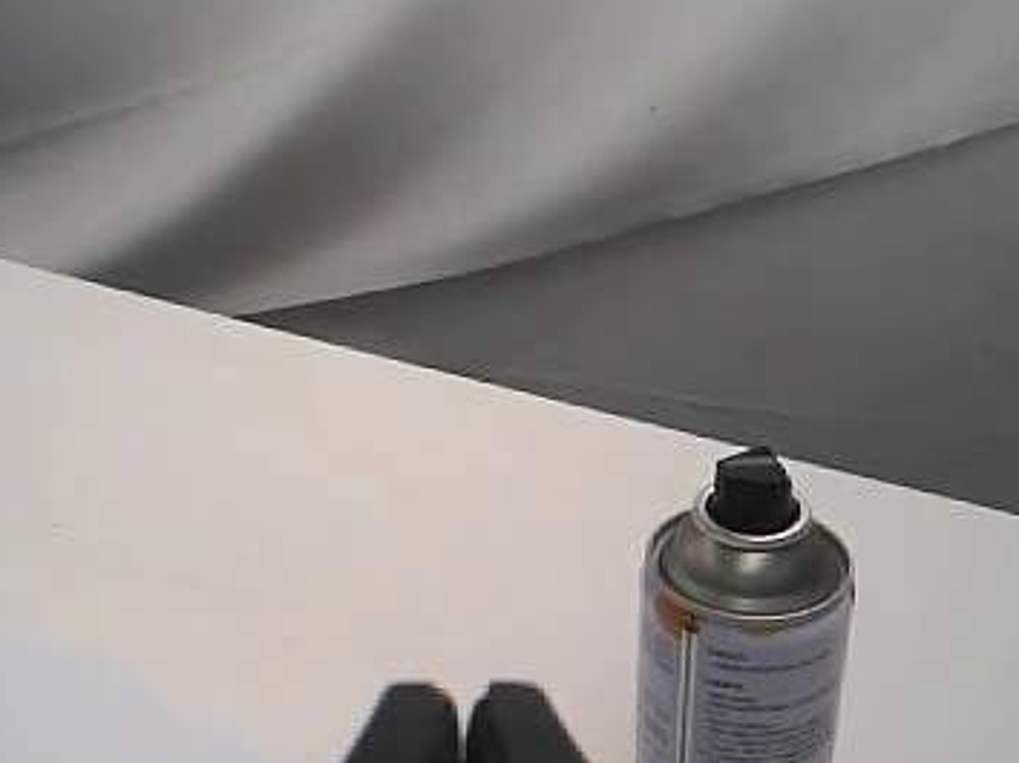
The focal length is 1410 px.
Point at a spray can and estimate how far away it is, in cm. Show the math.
Position in the image: (741, 738)
Opposite edges: (637, 676), (839, 704)
Size in the image = √((839 - 637)² + (704 - 676)²) = 204 px
True size ≈ 6.0 cm
Depth = focal length · true size / size in the image = 1410 · 6.0 / 204 = 41.5 cm
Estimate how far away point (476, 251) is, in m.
1.118
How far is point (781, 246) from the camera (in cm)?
102.7
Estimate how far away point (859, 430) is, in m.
1.079
